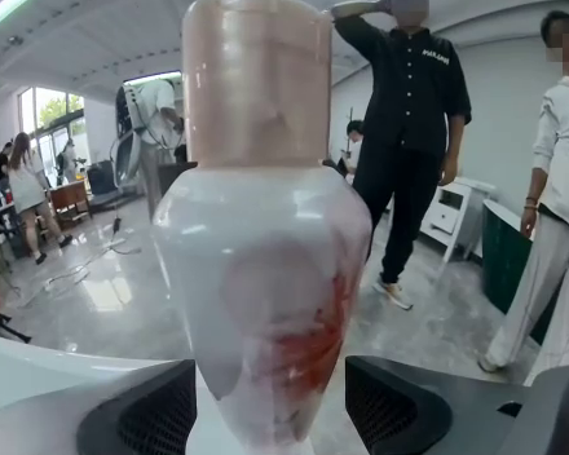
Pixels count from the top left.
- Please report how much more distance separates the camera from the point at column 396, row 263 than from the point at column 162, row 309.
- 6.3 inches
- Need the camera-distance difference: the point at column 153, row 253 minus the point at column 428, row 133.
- 29.5 inches
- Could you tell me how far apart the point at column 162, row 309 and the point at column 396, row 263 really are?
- 53.9 inches
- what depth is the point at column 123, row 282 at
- 42.4 inches
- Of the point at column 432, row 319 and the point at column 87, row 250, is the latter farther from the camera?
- Yes
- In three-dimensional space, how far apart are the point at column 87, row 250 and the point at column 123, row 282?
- 39.6 inches
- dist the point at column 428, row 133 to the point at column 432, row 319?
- 38.9 inches
